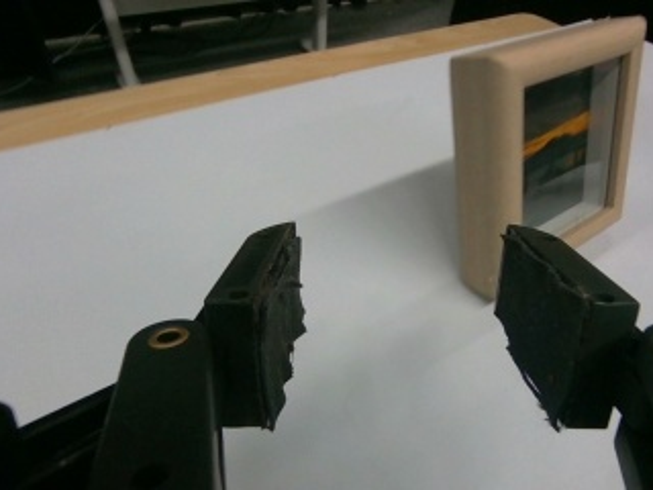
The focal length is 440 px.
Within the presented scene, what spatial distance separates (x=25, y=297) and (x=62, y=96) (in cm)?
158.3

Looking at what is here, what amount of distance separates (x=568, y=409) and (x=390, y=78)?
1.292 feet

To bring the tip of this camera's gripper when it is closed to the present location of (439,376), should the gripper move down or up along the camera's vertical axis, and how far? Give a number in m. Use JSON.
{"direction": "down", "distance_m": 0.055}

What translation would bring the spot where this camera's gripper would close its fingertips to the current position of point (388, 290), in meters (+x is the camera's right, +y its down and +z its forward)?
(0.017, 0.018, 0.130)

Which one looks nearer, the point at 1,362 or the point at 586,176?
the point at 1,362

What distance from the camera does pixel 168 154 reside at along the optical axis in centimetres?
32.6

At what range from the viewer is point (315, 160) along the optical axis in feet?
1.067

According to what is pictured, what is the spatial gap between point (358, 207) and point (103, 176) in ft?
0.561

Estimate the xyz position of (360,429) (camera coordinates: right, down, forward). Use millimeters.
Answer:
(15, 80, 190)

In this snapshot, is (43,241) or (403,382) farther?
(43,241)

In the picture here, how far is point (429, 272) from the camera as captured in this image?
25.3 cm

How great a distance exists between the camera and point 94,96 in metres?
0.416

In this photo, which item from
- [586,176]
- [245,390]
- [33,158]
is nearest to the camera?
[245,390]

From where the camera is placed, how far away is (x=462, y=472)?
0.178 meters

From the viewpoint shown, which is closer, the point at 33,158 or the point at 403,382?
the point at 403,382

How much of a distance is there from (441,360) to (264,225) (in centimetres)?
13.3

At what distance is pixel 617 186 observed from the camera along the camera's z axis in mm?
257

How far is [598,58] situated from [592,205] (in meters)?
0.090

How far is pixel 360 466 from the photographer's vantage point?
7.07 inches

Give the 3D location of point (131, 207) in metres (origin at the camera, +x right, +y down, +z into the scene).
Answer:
(-0.121, -0.023, 0.285)

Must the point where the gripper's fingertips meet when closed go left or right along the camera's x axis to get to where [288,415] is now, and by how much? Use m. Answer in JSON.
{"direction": "left", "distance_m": 0.034}

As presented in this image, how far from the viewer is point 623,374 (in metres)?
0.072

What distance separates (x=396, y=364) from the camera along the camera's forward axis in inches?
8.34

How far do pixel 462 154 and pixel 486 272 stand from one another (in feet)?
0.210

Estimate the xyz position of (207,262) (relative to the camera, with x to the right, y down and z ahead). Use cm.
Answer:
(-6.7, 1.0, 25.5)

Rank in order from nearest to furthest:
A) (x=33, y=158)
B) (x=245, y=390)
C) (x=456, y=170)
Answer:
(x=245, y=390), (x=456, y=170), (x=33, y=158)

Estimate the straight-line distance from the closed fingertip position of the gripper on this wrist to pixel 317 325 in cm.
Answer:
12.1
